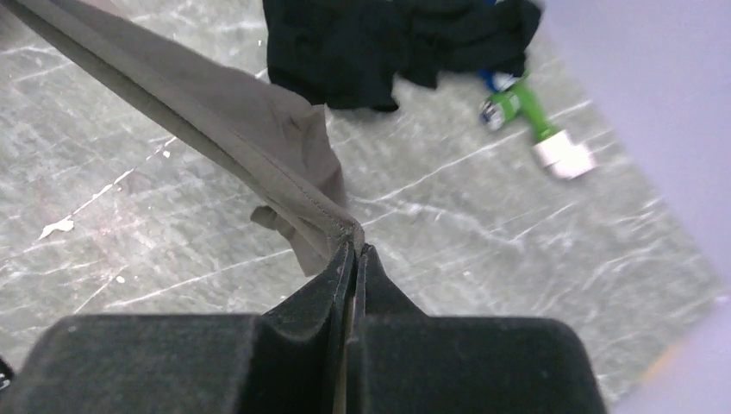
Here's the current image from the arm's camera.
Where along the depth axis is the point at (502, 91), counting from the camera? Approximately 44.2 centimetres.
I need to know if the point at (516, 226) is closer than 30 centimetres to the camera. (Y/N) N.
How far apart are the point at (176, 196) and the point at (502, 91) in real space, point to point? Approximately 39.0 centimetres.
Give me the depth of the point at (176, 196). Approximately 40.7 centimetres.
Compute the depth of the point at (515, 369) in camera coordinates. Approximately 3.1 centimetres.
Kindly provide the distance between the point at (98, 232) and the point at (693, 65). Approximately 62.4 centimetres.
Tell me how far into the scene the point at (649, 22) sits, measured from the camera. Approximately 36.1 centimetres.
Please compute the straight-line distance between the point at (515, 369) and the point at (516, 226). Approximately 46.8 centimetres.
